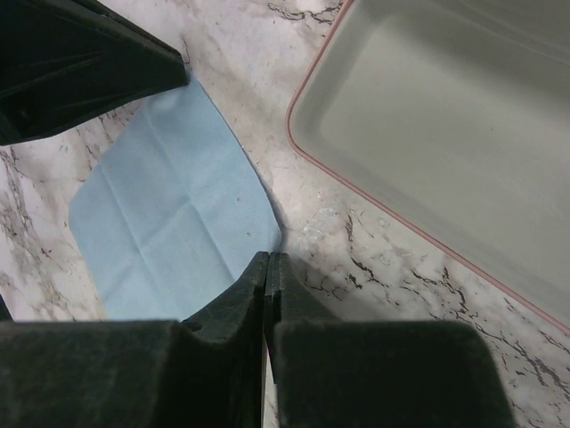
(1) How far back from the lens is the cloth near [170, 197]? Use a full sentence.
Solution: Seen from the camera, the cloth near [170, 197] lies at a depth of 7.4 inches.
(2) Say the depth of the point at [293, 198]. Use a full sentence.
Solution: The image puts the point at [293, 198] at a depth of 5.9 inches.
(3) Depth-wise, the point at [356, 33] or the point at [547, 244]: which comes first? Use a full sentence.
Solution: The nearer to the camera, of the point at [356, 33] and the point at [547, 244], is the point at [547, 244].
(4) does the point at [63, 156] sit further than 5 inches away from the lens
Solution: Yes
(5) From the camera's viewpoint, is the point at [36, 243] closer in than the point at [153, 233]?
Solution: No
